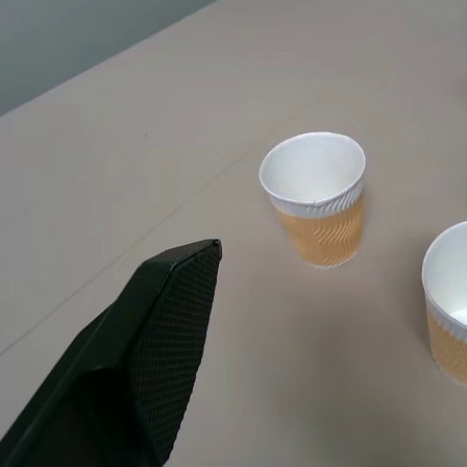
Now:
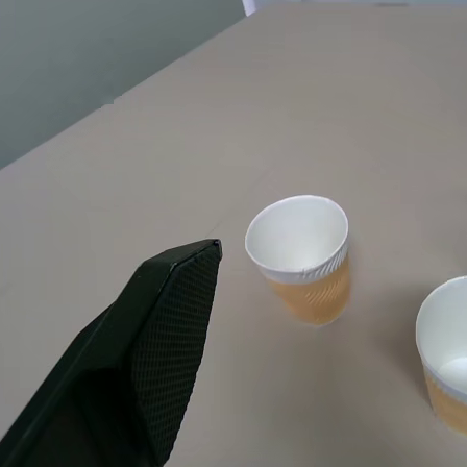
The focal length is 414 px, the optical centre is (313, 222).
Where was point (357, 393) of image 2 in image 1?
[357, 333]
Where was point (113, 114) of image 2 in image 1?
[141, 51]
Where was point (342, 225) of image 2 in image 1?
[359, 162]
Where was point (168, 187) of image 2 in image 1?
[189, 124]
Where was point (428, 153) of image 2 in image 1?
[458, 109]
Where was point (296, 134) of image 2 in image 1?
[323, 82]
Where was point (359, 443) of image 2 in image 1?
[354, 379]
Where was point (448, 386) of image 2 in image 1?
[450, 321]
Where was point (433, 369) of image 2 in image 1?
[436, 303]
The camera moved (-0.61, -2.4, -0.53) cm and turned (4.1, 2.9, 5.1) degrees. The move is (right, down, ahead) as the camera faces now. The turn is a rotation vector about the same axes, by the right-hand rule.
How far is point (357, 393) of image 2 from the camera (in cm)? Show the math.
Same point in image 1: (357, 333)
Lens distortion: small
Without the rotation = (357, 333) rotated by (-4.1, -2.9, -5.1) degrees = (348, 361)
Disparity in y = 361 - 393 = -32 px
Pixels from centre = 361 - 222 = 139 px
Depth = (focal length * move down - pixels from centre * move ahead) / disparity = (414 * (-2.4) - 139 * (-0.53)) / (-32) = (-993.6 - (-73.67)) / (-32) = -919.93 / (-32) = 28.7 cm
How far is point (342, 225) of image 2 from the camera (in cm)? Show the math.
Same point in image 1: (359, 162)
Lens distortion: small
Without the rotation = (359, 162) rotated by (-4.1, -2.9, -5.1) degrees = (333, 189)
Disparity in y = 189 - 225 = -36 px
Pixels from centre = 189 - 222 = -33 px
Depth = (focal length * move down - pixels from centre * move ahead) / disparity = (414 * (-2.4) - (-33) * (-0.53)) / (-36) = (-993.6 - 17.49) / (-36) = -1011.09 / (-36) = 28.1 cm
